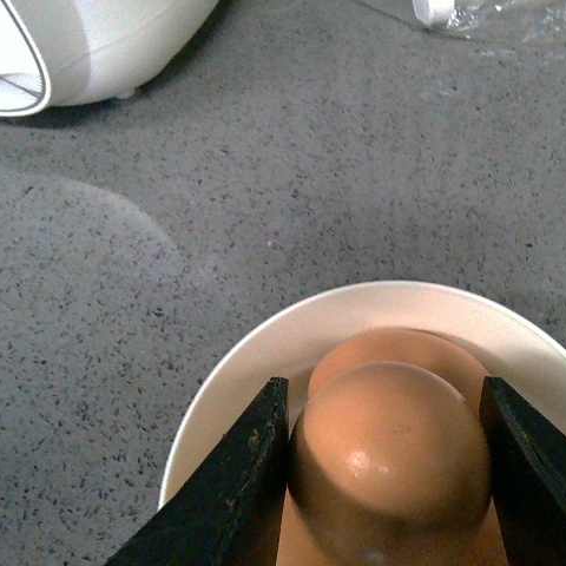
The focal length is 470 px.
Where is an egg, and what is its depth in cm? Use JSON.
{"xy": [389, 460], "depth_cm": 7.9}
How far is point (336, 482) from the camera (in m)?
0.081
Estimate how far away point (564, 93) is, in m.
0.242
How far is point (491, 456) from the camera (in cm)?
8.6
